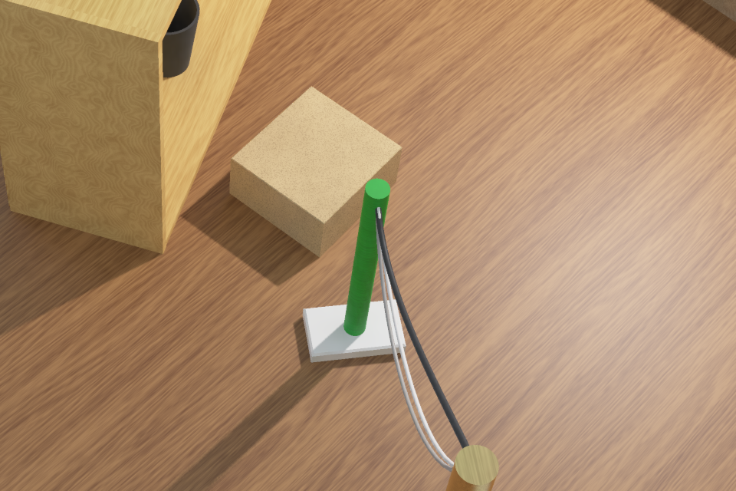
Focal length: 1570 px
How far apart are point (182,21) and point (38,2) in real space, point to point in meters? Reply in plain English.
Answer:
I get 0.4m.
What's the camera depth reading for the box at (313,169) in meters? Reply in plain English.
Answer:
That's 1.5m.
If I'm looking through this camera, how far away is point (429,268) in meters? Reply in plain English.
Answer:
Close to 1.6m.
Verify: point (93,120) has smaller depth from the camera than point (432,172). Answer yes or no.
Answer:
Yes
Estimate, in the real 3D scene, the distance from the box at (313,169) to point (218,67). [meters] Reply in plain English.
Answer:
Roughly 0.2m.
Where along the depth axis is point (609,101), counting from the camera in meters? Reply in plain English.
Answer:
The camera is 1.7m from point (609,101).
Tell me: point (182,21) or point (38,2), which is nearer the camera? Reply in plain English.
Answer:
Point (38,2) is closer.
